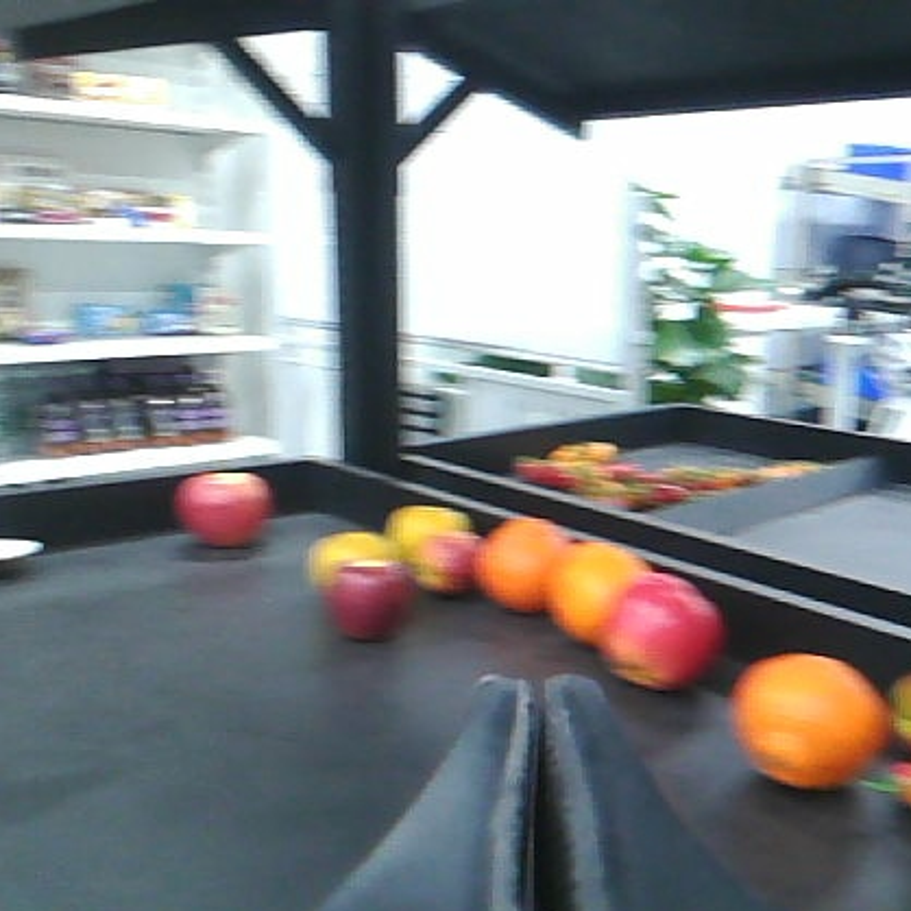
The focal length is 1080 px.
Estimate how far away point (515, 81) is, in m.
1.49
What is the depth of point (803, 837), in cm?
67.5
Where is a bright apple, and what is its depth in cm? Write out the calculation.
Location: (663, 633)
Opposite edges: (614, 608), (714, 661)
Span in pixels = sqrt((714 - 614)^2 + (661 - 608)^2) = 113 px
Physical span: about 9.1 cm
Distance = focal length * physical span / span in pixels = 1080 * 9.1 / 113 = 87.0 cm
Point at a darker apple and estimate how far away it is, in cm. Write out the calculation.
Location: (369, 593)
Opposite edges: (328, 600), (410, 600)
Span in pixels = 410 - 328 = 82 px
Physical span: about 7.4 cm
Distance = focal length * physical span / span in pixels = 1080 * 7.4 / 82 = 97.5 cm
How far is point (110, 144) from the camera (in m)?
2.92
